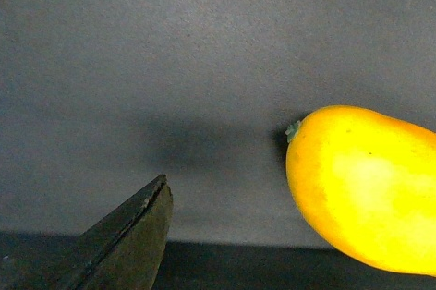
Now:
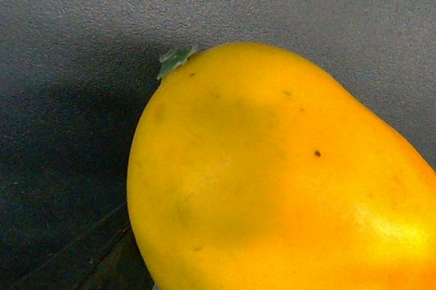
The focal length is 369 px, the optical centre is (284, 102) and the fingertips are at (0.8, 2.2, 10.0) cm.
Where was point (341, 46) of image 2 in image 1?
[411, 80]
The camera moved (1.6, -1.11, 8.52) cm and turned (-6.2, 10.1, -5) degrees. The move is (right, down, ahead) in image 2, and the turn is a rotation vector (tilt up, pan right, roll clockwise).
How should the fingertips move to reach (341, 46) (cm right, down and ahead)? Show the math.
Same point in image 1: (411, 80)
Lens distortion: small
Corrected for the turn = (411, 80) rotated by (6.2, -10.1, 5) degrees = (346, 49)
Shift in x = 346 - 341 = 5 px, too small to triangulate
Estimated depth ≈ 11.4 cm
Right of the camera = (x - centre x) × depth / focal length = (341 - 284) × 11.4 / 369 = 1.8 cm
Down from the camera = (y - centre y) × depth / focal length = (46 - 102) × 11.4 / 369 = -1.7 cm
Offset = (right, down, depth) - fingertips = (1.8, -1.7, 11.4) - (0.8, 2.2, 10.0) = (1.0, -3.9, 1.4) cm
If I closed now, would that point be between the fingertips? no
